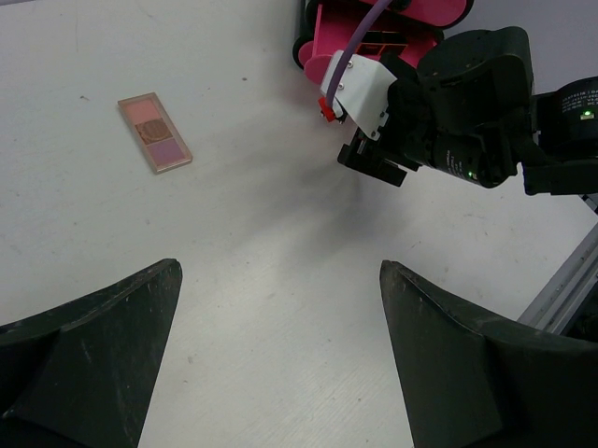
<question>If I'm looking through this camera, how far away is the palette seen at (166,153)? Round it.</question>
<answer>43 centimetres</answer>
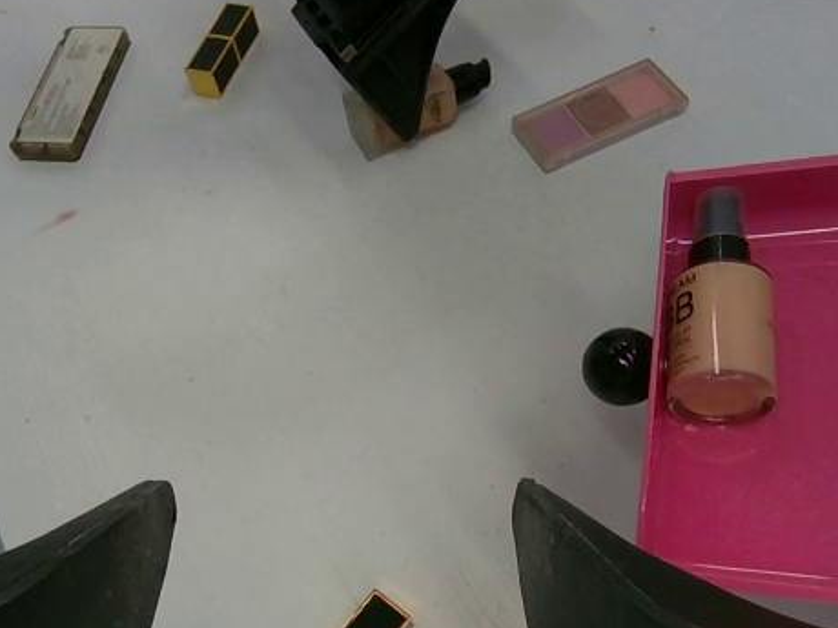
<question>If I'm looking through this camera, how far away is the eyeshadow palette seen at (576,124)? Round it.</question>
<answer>46 centimetres</answer>
